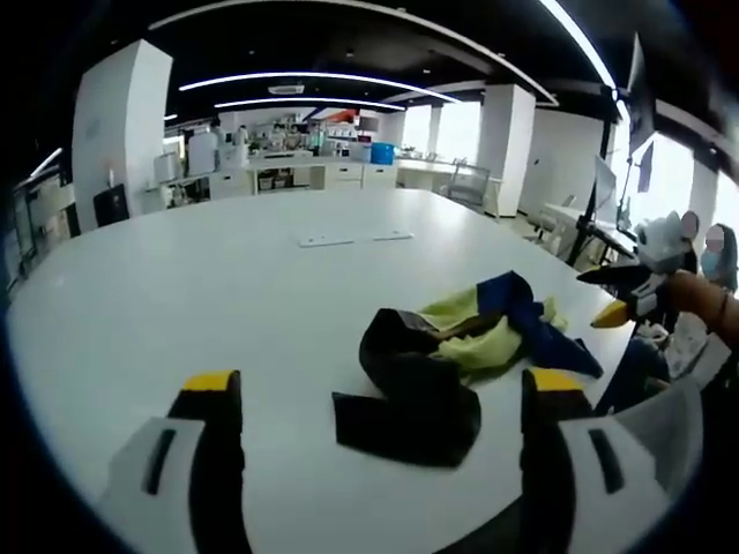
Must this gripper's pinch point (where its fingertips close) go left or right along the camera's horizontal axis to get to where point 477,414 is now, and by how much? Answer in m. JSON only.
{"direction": "right", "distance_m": 0.103}

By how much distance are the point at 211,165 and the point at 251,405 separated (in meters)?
2.23

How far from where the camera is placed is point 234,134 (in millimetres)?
4302

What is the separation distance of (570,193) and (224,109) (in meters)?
8.29

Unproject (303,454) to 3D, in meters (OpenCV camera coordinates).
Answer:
(-0.070, 0.166, 0.174)

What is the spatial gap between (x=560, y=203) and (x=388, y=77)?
14.613ft

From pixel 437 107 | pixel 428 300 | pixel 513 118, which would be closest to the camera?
pixel 428 300

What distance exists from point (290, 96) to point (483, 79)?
4.43 m

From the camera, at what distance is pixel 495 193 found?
3559 millimetres

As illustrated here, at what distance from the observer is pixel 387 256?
0.53m

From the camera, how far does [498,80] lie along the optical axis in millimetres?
3071

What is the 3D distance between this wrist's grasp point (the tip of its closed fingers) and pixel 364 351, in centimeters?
10.7

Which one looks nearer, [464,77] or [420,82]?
[464,77]

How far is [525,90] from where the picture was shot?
9.718 feet

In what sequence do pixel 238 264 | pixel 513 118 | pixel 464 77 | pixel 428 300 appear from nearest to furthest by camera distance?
pixel 428 300 → pixel 238 264 → pixel 513 118 → pixel 464 77

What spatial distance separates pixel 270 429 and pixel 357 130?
5412 millimetres

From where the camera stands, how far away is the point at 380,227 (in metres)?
0.68

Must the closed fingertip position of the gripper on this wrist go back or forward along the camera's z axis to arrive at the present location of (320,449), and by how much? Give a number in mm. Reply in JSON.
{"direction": "forward", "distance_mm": 58}

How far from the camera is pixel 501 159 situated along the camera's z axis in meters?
3.68

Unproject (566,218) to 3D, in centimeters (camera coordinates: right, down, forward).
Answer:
(174.6, -51.9, 175.6)

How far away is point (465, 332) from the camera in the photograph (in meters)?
0.29

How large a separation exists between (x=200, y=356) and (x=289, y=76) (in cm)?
579.6

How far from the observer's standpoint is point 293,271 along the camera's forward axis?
0.45 m

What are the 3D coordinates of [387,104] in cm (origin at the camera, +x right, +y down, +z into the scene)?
(24.3, -497.1, 593.9)

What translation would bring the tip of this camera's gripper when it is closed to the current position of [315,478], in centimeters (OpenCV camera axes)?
(-5.3, 12.9, 3.1)

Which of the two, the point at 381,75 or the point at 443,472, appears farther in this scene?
the point at 381,75

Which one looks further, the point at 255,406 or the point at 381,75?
the point at 381,75
